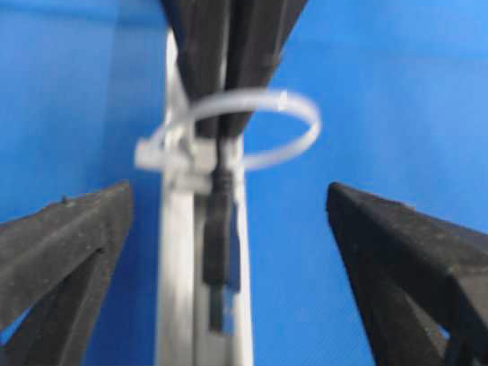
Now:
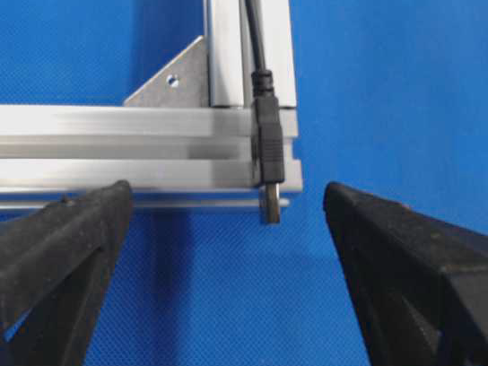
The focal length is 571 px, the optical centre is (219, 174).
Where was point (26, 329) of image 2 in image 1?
on the gripper
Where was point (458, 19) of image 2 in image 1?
out of view
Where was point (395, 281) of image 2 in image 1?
on the gripper
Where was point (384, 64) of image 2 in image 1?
out of view
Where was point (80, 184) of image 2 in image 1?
out of view
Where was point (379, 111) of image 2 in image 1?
out of view
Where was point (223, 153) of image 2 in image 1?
out of view
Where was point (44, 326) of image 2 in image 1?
on the gripper
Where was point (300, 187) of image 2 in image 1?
out of view
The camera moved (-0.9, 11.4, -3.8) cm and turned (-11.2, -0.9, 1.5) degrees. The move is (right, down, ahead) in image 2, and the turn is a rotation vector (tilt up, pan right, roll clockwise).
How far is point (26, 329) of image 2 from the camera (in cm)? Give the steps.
In image 1: it moves with the camera, so can't triangulate
Depth by eye ≈ 11.6 cm
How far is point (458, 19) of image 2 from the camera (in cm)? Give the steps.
In image 1: out of view, so can't triangulate
Depth by eye ≈ 25.5 cm
